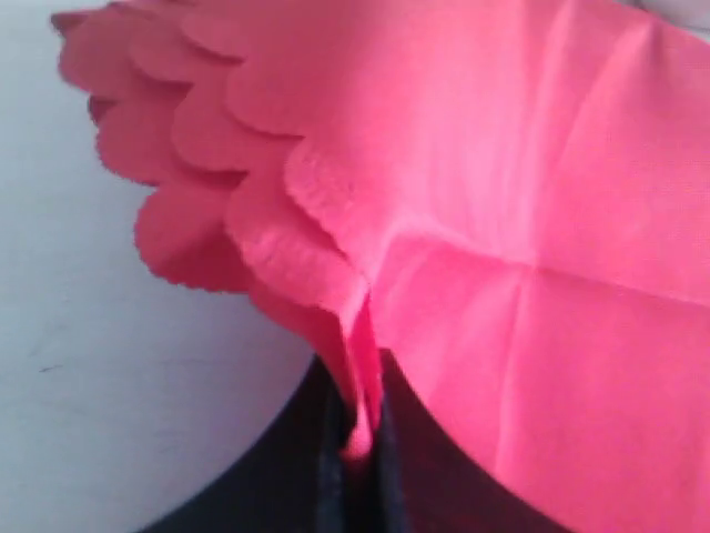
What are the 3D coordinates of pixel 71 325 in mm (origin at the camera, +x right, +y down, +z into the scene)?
(-111, 33, 217)

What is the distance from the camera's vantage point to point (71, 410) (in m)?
0.217

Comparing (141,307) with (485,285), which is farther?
(485,285)

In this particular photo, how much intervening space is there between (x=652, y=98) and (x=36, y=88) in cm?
30.2

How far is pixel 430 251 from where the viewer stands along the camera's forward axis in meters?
0.262

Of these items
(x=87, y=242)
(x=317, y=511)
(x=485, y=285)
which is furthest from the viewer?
(x=485, y=285)

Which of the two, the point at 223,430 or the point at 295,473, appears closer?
the point at 295,473

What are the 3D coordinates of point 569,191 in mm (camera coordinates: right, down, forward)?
(114, -26, 289)

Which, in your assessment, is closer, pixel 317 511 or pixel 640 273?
pixel 317 511

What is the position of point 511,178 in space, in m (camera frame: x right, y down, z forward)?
(0.081, -0.033, 0.280)

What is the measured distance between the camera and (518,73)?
0.280 meters

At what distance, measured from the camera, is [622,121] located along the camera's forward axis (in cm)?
29.9

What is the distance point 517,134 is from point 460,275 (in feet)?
0.260

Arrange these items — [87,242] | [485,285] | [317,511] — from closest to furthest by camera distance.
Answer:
[317,511] < [87,242] < [485,285]

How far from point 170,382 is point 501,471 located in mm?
157

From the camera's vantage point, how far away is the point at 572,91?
0.295m

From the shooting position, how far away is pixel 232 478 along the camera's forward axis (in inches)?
2.72

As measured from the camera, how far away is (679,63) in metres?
0.310

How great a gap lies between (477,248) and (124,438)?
0.179 metres

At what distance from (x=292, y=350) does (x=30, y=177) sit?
0.411 ft

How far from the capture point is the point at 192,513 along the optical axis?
0.060 metres

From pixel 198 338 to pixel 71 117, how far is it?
0.332 ft

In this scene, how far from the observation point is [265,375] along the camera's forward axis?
0.239 meters
